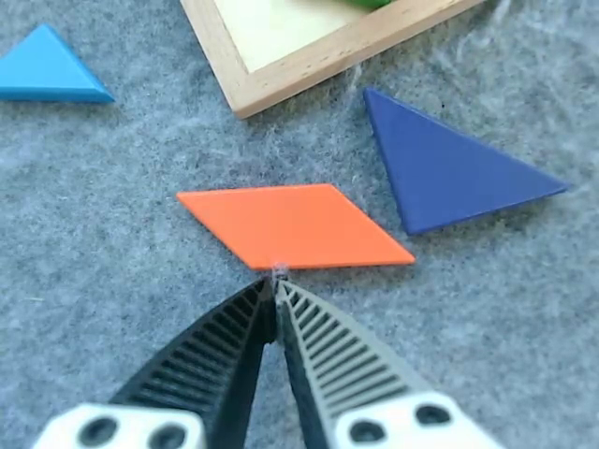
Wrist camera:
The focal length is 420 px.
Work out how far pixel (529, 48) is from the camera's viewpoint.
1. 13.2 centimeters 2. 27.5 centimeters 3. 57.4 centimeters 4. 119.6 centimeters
1. 13.2 centimeters

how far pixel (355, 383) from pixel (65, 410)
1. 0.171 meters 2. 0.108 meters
2. 0.108 meters

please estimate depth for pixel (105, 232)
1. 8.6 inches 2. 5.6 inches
2. 5.6 inches

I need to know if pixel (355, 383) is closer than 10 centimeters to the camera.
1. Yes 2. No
1. Yes

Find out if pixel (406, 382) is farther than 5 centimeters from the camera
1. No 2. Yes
2. Yes

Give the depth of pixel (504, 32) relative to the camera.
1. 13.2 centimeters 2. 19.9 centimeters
1. 13.2 centimeters

